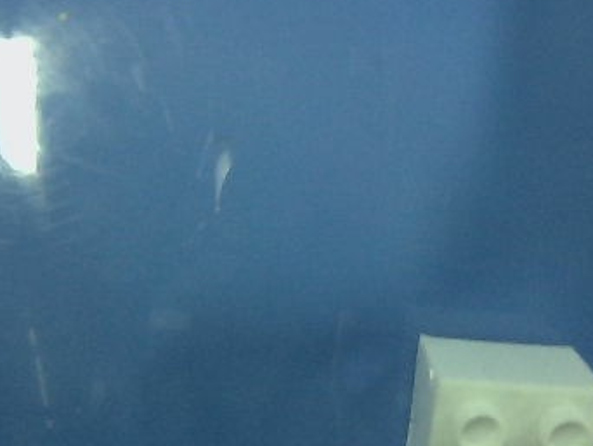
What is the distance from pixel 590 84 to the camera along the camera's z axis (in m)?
0.15

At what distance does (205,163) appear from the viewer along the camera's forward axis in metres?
0.15

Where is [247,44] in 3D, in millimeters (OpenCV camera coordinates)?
(-9, -33, 147)

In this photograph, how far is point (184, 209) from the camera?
0.15 m

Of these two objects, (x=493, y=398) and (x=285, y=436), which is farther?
(x=285, y=436)

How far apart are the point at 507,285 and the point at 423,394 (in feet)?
0.09

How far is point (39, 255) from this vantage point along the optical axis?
0.15 meters

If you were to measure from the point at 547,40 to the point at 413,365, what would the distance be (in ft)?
0.23

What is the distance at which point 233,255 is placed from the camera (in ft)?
0.51

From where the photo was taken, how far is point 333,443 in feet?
0.55

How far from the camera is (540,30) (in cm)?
14.7

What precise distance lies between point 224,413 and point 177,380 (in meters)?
0.01

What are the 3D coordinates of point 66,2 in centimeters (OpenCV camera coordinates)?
(-4.1, -3.9, 14.4)

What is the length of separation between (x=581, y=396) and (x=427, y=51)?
69 millimetres

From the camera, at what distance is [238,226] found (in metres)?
0.15

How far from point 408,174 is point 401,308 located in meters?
0.03

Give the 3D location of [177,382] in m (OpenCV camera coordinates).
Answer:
(-0.024, 0.032, 0.163)

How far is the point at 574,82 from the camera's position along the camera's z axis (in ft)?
0.49

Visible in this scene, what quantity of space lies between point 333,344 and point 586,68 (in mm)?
73
